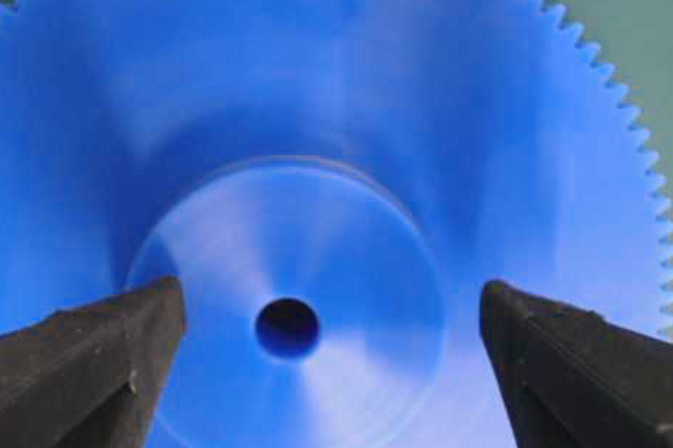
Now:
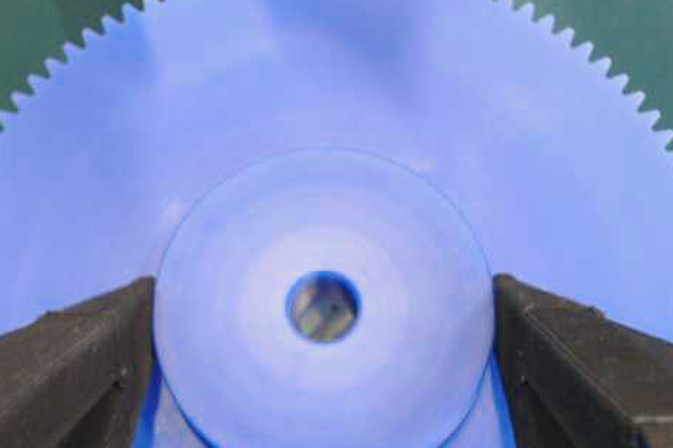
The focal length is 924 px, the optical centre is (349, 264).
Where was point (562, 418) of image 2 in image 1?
on the gripper
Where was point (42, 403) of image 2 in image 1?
on the gripper
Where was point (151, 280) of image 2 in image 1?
moved
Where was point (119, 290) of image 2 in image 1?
moved
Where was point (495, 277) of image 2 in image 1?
moved
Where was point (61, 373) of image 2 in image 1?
on the gripper
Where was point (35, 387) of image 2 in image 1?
on the gripper
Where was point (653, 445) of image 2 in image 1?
on the gripper
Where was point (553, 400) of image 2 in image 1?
on the gripper
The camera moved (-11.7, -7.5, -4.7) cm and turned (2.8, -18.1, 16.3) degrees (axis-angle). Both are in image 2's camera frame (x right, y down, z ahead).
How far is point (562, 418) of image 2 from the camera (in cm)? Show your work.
In image 1: it moves with the camera, so can't triangulate
Depth by eye ~ 12.1 cm
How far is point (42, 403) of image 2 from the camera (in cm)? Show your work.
In image 1: it moves with the camera, so can't triangulate
Depth by eye ~ 11.2 cm
